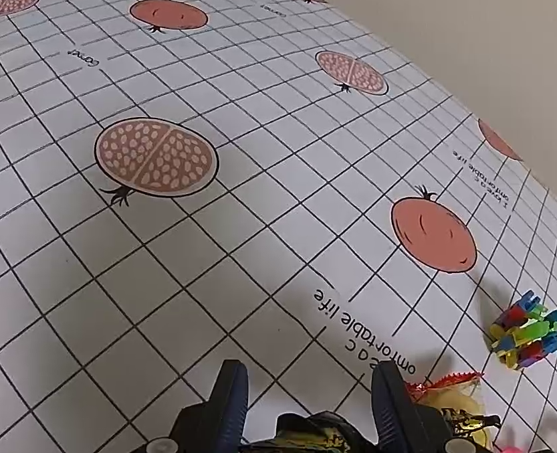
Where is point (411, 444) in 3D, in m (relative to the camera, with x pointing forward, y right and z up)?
(0.072, 0.027, -0.044)

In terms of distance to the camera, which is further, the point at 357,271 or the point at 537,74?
the point at 537,74

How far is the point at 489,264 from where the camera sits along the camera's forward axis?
10.37 inches

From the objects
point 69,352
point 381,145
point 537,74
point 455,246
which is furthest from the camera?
point 537,74

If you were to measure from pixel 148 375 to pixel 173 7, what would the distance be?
323mm

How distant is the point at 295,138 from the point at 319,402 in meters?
0.170

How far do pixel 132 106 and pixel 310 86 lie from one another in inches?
5.62

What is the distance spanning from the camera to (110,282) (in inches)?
6.75

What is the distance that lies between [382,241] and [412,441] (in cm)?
17.4

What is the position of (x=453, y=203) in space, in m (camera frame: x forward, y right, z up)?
(0.289, 0.131, 0.020)

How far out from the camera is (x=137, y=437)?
0.137 metres

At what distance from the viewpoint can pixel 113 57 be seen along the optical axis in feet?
0.868

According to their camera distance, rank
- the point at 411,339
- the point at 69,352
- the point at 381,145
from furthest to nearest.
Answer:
the point at 381,145
the point at 411,339
the point at 69,352

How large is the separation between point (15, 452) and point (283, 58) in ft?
1.076

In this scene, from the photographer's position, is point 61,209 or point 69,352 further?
point 61,209

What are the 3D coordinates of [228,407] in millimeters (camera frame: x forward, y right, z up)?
(89, -12, -42)

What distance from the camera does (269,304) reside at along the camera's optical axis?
19.1cm

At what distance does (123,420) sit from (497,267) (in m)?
0.256

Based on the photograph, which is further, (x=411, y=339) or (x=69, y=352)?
(x=411, y=339)

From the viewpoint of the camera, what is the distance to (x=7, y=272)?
0.156 m

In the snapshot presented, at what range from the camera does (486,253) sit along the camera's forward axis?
269mm

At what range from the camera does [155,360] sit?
158mm

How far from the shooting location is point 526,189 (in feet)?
1.150
